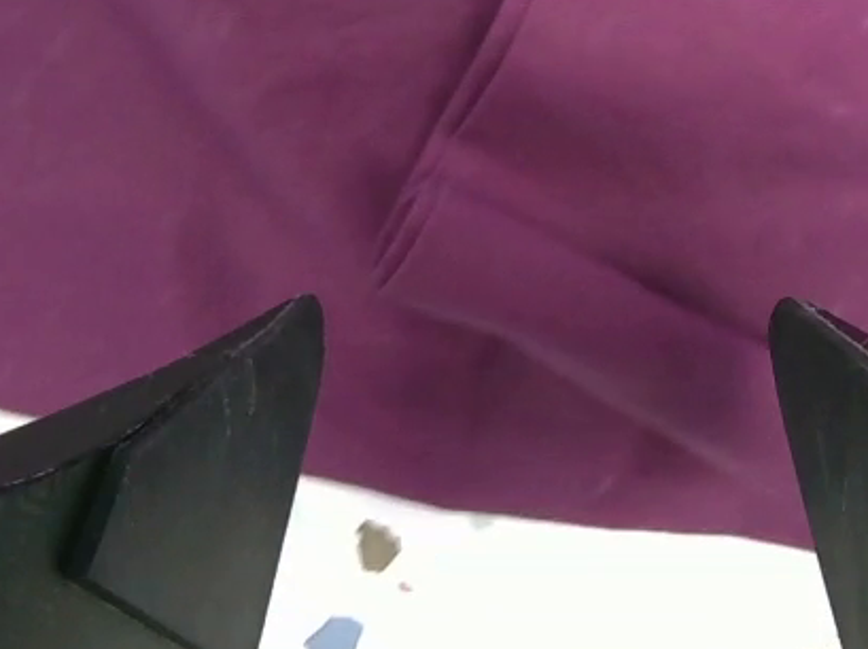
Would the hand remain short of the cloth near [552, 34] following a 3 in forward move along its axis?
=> nope
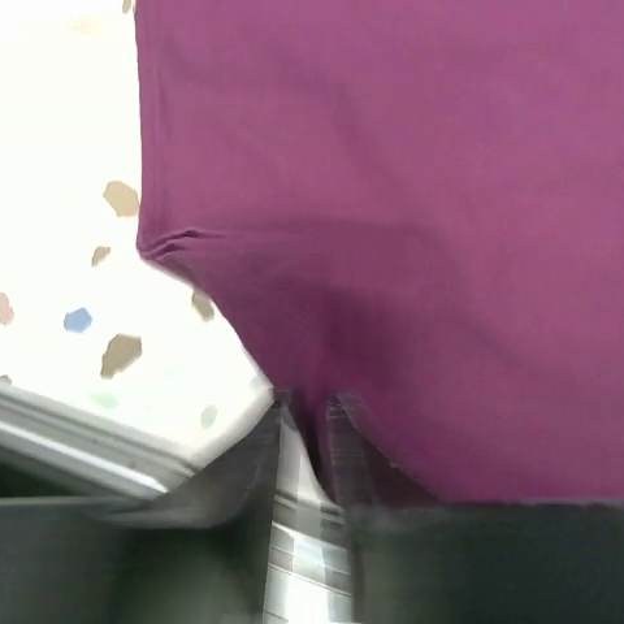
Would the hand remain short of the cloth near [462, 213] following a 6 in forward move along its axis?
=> nope
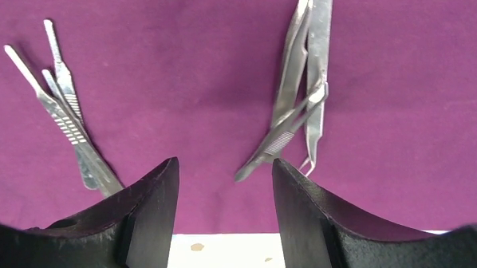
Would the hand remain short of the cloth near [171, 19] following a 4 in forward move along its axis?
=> nope
